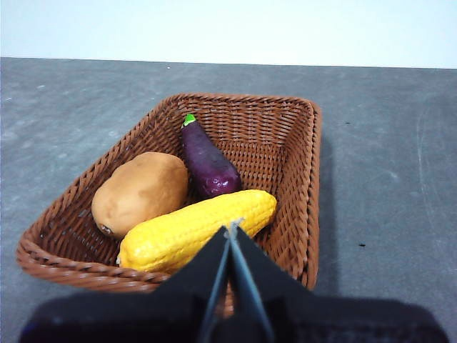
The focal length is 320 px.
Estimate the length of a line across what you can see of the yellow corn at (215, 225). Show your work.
Actual size ≈ 13.0 cm
Edges: (118, 262), (276, 203)
Size in the image = √((276 − 118)² + (262 − 203)²) = 169 px
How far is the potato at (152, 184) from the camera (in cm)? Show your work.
Actual size ≈ 8.4 cm
Edges: (93, 216), (186, 167)
Size in the image = √((186 − 93)² + (216 − 167)²) = 105 px
Depth = focal length × actual size / size in the image = 320 × 8.4 / 105 = 25.6 cm
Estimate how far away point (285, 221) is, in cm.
25.1
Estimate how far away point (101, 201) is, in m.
0.243
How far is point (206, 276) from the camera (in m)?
0.087
